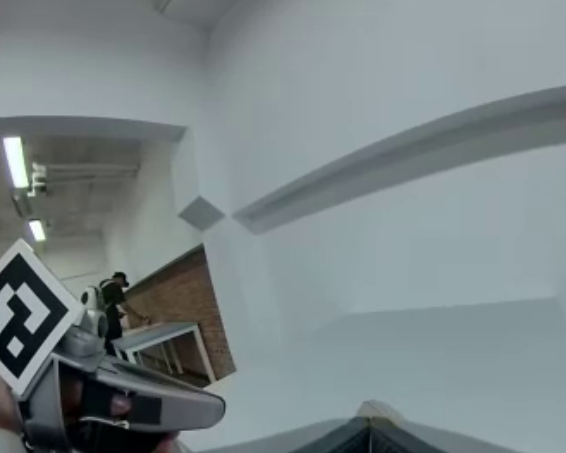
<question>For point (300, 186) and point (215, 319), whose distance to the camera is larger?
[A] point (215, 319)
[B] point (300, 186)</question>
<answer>A</answer>
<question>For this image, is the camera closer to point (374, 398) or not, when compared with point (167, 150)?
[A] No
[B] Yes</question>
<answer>B</answer>
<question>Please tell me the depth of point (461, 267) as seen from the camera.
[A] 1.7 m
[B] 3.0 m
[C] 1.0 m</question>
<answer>C</answer>
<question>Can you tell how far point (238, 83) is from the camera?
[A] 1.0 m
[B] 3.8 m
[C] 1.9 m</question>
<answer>C</answer>
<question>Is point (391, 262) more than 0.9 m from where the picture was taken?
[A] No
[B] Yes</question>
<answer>B</answer>
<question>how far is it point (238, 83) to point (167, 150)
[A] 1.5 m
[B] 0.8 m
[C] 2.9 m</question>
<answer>A</answer>
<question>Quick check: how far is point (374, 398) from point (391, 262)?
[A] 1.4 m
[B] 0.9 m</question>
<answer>B</answer>
